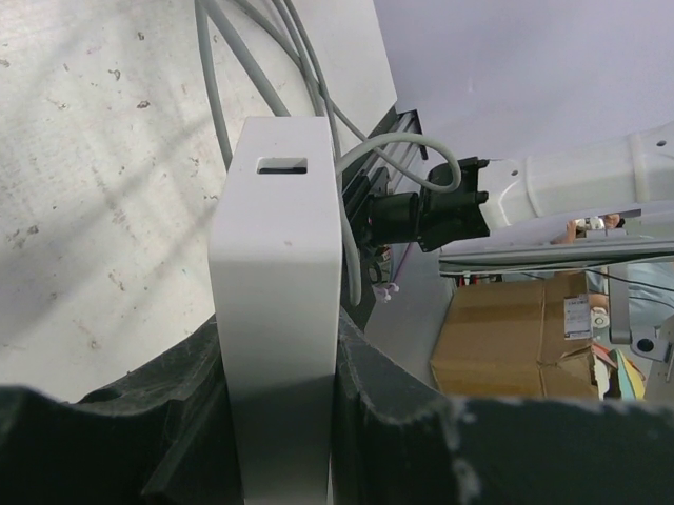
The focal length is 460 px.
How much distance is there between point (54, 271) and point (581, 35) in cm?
72.5

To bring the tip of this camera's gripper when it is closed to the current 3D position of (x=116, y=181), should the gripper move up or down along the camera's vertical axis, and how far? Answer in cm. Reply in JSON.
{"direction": "up", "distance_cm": 6.1}

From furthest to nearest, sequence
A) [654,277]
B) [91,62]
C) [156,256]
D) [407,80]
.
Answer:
[654,277]
[407,80]
[156,256]
[91,62]

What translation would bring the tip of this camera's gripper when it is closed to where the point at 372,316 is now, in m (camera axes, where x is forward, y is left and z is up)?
(0.444, -0.061, -0.063)

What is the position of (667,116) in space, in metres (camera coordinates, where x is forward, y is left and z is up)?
(0.685, -0.470, 0.195)

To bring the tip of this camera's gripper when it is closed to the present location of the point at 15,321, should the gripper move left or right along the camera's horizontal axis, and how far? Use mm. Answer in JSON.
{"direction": "left", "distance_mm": 136}

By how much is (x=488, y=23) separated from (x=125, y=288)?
2.155 ft

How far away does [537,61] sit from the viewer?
2.287 feet

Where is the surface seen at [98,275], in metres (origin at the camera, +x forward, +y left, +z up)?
(0.245, 0.134, -0.013)

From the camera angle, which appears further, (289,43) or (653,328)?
(653,328)

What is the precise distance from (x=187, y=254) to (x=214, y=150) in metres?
0.084

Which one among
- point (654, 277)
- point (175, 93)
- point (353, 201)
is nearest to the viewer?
point (175, 93)

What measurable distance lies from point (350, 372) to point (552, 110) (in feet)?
2.498

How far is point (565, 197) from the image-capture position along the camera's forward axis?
1.479 ft

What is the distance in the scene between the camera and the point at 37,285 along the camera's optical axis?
21.4 centimetres

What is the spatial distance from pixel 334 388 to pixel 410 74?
0.759 m

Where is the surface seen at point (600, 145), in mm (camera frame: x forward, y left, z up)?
(443, -245, 100)

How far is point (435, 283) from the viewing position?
2.868 ft

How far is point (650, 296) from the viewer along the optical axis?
857mm

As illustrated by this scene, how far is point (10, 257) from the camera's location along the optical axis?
203mm

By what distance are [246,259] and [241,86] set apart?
33.7cm

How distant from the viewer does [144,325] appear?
0.887ft

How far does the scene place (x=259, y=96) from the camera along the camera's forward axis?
0.397m

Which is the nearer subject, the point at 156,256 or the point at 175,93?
the point at 156,256

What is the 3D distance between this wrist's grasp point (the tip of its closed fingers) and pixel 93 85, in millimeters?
196

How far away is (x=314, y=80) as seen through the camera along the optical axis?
0.476m

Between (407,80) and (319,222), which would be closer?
(319,222)
